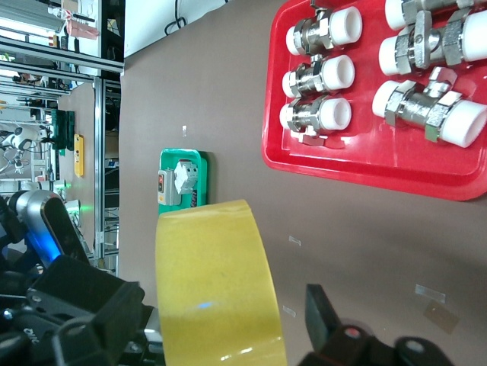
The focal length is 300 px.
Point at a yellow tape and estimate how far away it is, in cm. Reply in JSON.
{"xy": [218, 312], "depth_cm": 13.5}
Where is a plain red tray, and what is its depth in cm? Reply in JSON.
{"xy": [374, 154], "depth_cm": 37.5}
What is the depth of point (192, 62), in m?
0.779
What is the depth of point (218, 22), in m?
0.672
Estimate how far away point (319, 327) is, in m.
0.123
